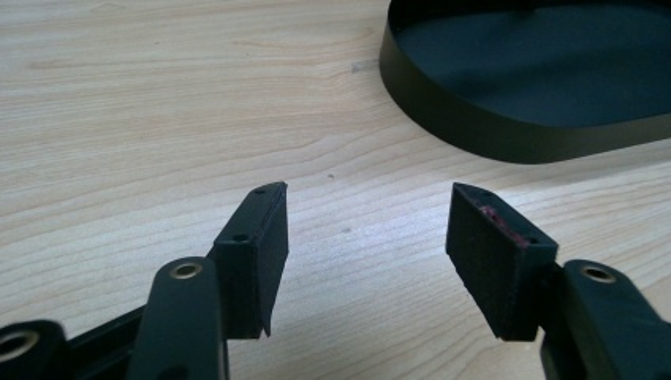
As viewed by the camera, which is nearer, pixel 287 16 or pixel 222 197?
pixel 222 197

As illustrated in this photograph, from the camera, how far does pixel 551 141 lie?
0.17 metres

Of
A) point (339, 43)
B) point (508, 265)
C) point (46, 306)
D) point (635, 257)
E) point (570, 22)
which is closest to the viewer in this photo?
point (508, 265)

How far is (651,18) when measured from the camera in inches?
11.17

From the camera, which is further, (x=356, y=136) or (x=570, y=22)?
(x=570, y=22)

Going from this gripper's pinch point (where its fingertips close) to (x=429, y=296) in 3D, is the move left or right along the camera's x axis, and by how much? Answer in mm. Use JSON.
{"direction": "right", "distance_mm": 30}

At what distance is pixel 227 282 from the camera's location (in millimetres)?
71

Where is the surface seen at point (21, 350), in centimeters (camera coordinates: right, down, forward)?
(-4.7, 2.4, 5.1)

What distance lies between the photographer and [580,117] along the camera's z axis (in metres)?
0.21

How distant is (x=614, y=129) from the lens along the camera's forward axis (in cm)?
17.4

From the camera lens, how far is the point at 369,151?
0.18m

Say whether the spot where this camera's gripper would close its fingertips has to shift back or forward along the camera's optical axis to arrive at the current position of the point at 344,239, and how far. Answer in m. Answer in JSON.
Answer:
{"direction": "forward", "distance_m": 0.042}

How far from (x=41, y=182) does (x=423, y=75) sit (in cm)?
19.1

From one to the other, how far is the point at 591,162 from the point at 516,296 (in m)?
0.17

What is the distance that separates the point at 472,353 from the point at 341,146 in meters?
0.11

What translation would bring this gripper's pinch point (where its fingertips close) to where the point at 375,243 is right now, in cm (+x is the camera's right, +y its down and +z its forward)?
(0.9, 1.6, 4.2)

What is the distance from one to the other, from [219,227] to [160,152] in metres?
0.05

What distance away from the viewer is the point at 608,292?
0.195 feet

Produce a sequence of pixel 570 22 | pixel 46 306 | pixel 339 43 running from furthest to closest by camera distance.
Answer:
pixel 570 22 > pixel 339 43 > pixel 46 306

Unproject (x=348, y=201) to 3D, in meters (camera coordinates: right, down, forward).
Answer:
(0.006, 0.006, 0.166)

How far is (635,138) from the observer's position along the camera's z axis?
0.19 metres

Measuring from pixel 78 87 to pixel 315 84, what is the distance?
0.442 ft

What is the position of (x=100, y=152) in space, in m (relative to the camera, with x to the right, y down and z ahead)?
(-0.117, -0.019, 0.170)

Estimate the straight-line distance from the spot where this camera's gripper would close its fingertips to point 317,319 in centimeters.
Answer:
5.1

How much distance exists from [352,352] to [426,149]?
111 mm

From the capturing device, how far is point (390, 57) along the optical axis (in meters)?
0.20

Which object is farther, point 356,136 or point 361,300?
point 356,136
